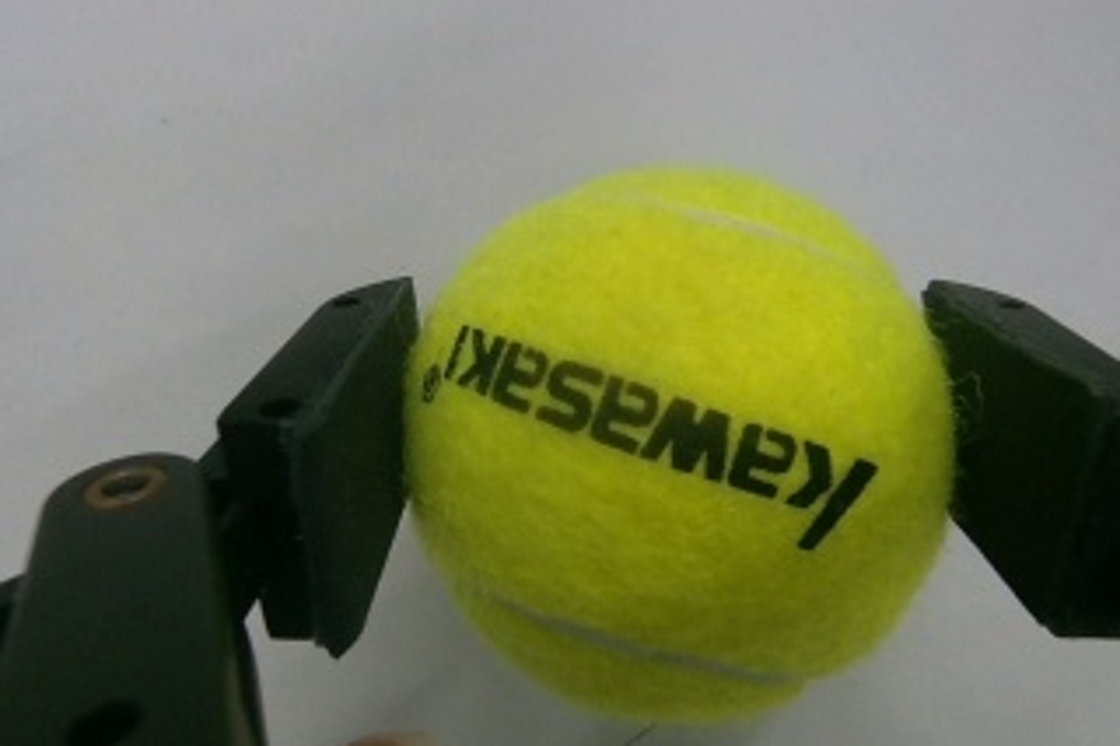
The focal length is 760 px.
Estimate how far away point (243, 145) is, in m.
0.158
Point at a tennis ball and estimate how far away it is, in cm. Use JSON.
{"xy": [684, 443], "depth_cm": 7.9}
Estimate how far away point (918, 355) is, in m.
0.089
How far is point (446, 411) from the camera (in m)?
0.090
